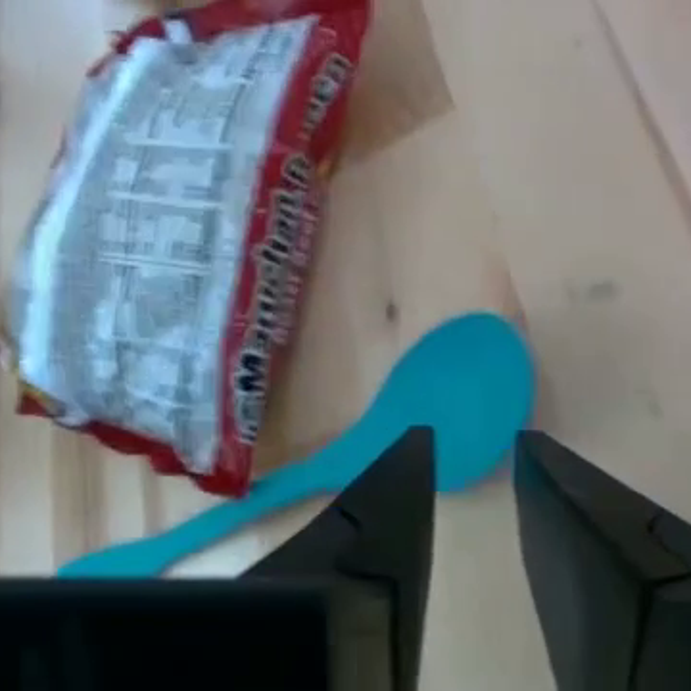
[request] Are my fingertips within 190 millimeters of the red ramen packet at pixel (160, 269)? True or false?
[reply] True.
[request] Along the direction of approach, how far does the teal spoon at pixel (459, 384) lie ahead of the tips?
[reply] That'd be 3.8 centimeters.
